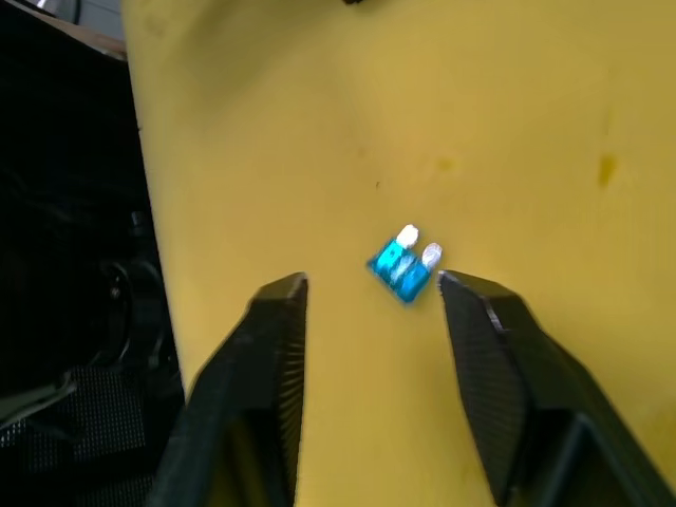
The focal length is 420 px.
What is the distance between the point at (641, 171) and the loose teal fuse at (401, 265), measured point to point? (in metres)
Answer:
Roughly 0.062 metres.
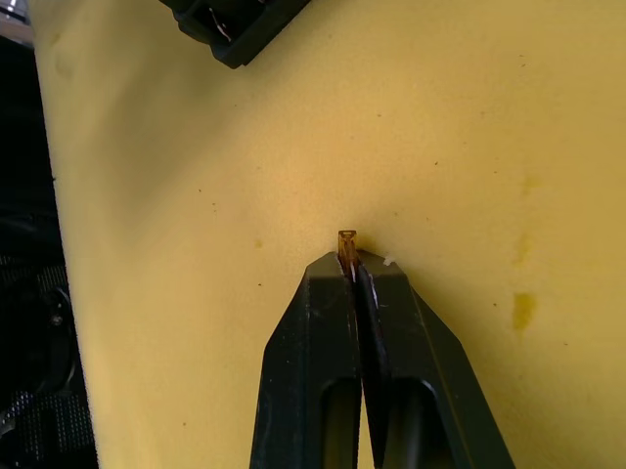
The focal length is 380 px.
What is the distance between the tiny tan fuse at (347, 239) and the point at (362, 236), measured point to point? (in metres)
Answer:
Roughly 0.004 metres.
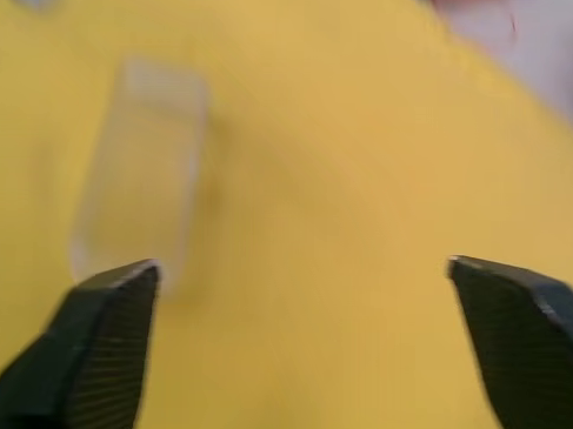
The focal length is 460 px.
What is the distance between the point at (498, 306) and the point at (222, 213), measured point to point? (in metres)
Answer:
Roughly 0.120 metres.
